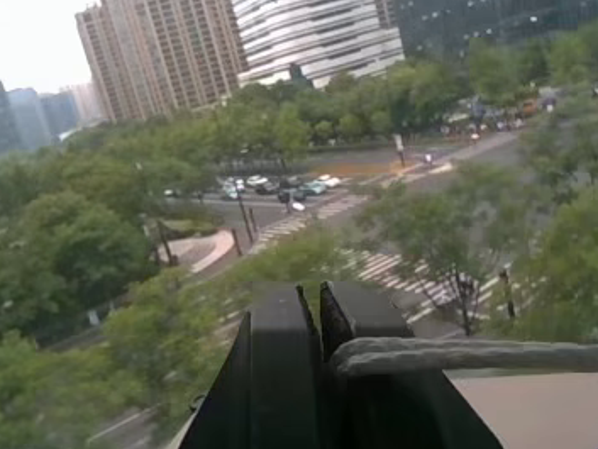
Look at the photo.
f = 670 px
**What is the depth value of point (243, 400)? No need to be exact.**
I'd estimate 67 mm.

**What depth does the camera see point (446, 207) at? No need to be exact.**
I'd say 895 mm.

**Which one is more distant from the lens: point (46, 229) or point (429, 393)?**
I'd go with point (46, 229).

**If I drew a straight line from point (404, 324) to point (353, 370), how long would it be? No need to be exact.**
About 11 mm.

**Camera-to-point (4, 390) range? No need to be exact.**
It's roughly 1193 mm from the lens.

